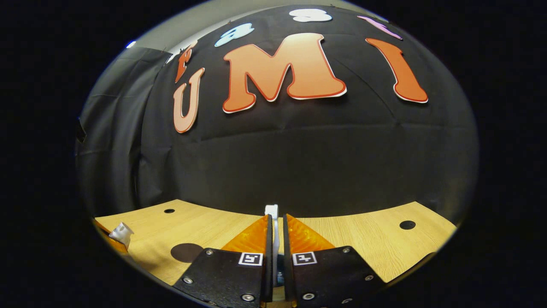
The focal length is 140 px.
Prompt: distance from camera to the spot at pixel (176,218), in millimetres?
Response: About 385 millimetres.

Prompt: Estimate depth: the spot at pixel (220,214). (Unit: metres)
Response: About 0.460 metres.

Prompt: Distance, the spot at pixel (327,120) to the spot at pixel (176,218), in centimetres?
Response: About 65.5 centimetres.

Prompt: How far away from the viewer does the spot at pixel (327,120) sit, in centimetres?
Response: About 31.7 centimetres.

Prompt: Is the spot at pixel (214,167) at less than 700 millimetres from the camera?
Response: Yes.

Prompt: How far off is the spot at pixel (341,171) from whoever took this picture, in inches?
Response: About 13.0 inches.

